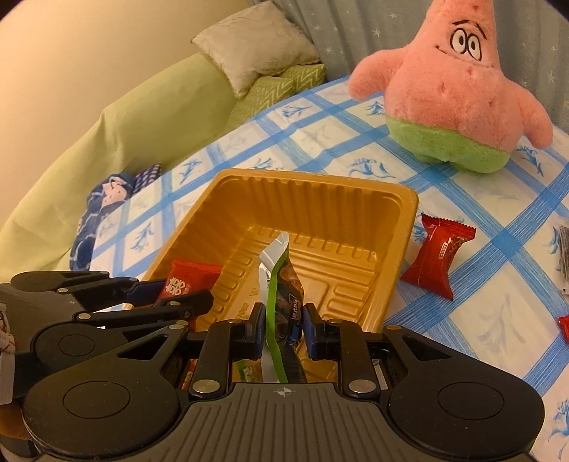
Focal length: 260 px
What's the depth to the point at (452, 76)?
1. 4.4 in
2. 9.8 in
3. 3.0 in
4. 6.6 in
4.

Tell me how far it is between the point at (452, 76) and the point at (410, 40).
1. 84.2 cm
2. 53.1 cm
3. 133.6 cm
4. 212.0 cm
2.

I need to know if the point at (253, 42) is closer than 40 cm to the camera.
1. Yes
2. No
2.

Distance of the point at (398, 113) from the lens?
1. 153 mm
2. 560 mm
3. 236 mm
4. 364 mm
3.

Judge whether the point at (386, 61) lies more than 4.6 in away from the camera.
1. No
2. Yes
2.

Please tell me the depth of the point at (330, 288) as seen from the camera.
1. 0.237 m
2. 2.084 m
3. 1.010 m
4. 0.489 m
1.

